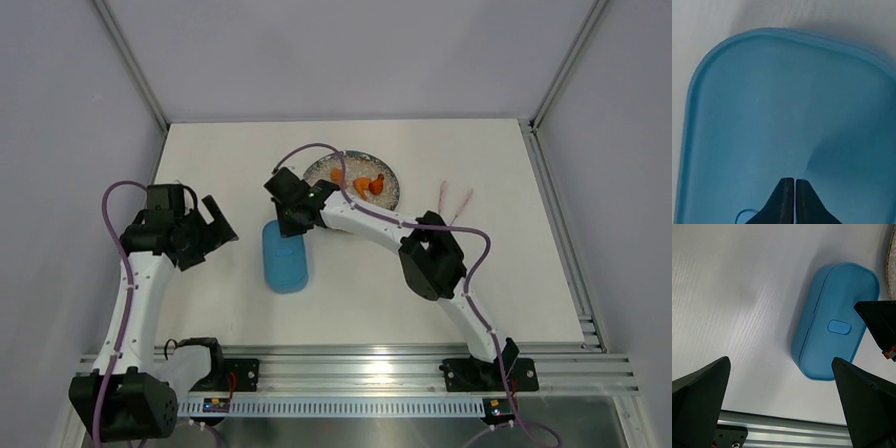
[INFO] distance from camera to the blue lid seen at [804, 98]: 0.15m
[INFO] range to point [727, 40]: 0.15m
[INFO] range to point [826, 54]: 0.14m
